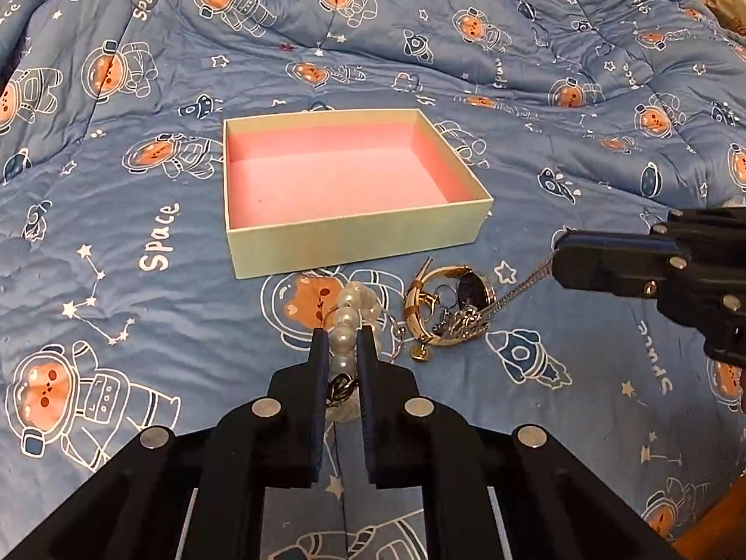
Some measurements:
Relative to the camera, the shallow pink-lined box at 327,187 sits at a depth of 13.1 inches.
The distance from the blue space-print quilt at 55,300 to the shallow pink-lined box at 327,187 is 10.1 inches.
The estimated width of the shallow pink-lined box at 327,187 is 8.5 inches.
